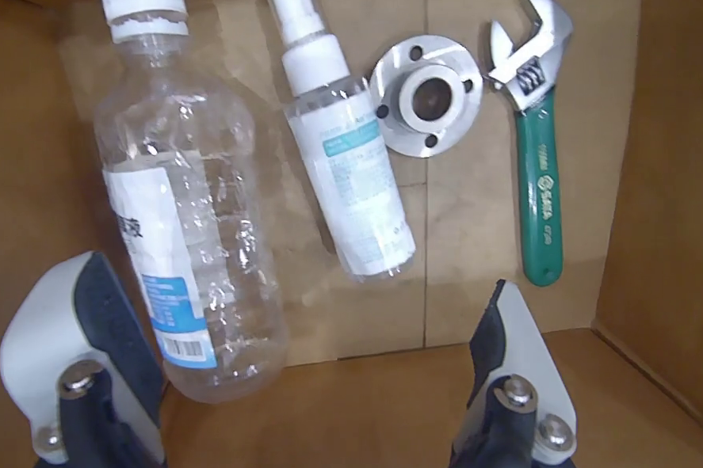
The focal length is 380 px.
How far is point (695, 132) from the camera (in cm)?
15.7
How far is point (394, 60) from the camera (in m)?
0.18
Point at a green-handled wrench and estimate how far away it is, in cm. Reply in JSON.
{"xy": [527, 70], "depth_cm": 17.9}
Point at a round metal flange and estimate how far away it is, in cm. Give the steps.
Pixel: (428, 82)
Opposite edges: (413, 37), (444, 150)
Span in pixels = sqrt((444 - 413)^2 + (150 - 37)^2) = 117 px
True span: about 5.6 cm
Distance = focal length * true span / span in pixels = 380 * 5.6 / 117 = 18.2 cm
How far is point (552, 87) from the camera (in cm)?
18.2
